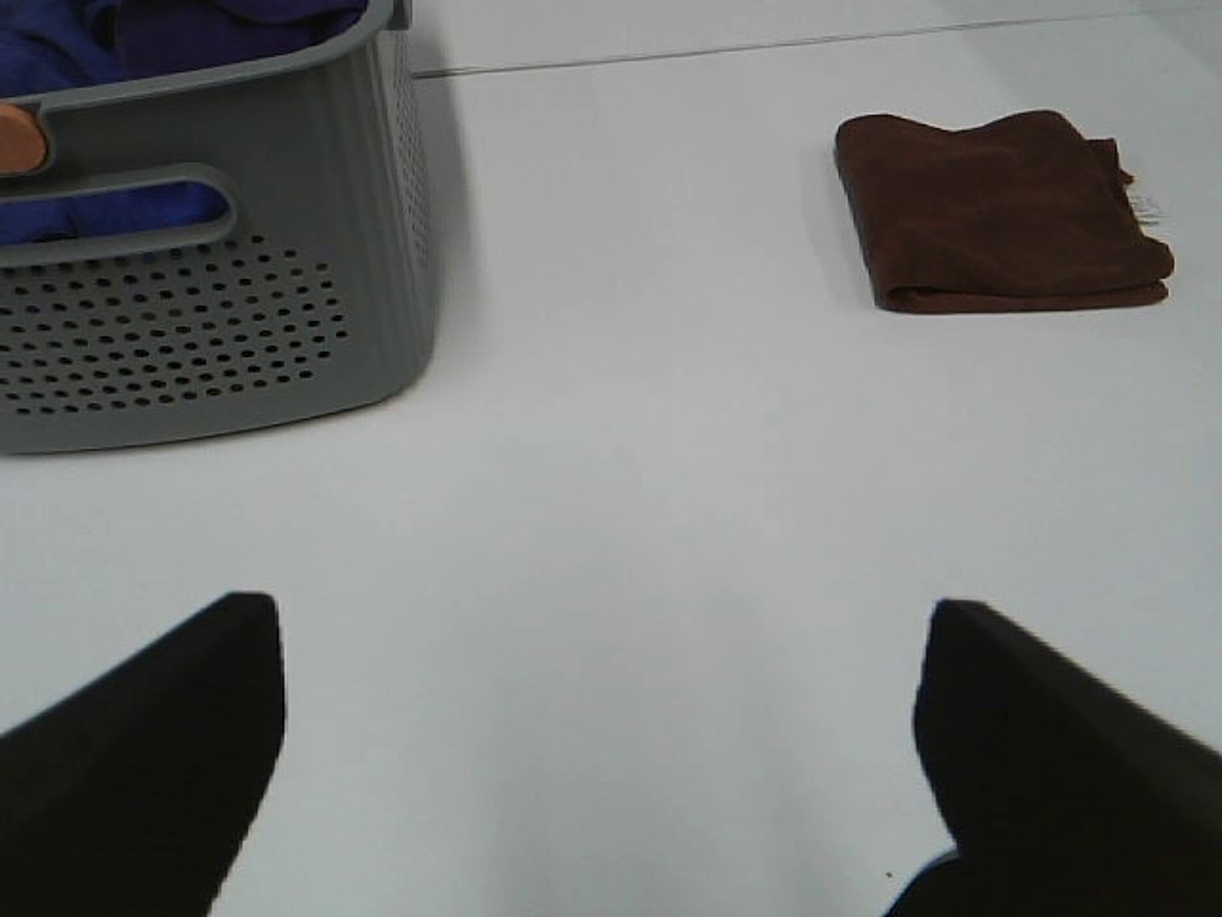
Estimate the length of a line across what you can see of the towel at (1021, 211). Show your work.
Real size: about 16.5 cm
Endpoints: (853, 215), (1130, 209)
Size in pixels = sqrt((1130 - 853)^2 + (215 - 209)^2) = 277 px
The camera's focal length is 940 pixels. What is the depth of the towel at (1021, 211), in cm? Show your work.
Distance = focal length * real size / size in pixels = 940 * 16.5 / 277 = 56.0 cm
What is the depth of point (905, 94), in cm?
67.6
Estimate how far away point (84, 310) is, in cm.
38.8
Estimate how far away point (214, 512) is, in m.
0.442
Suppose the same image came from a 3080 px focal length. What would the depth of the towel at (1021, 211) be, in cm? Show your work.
Distance = focal length * real size / size in pixels = 3080 * 16.5 / 277 = 183.5 cm
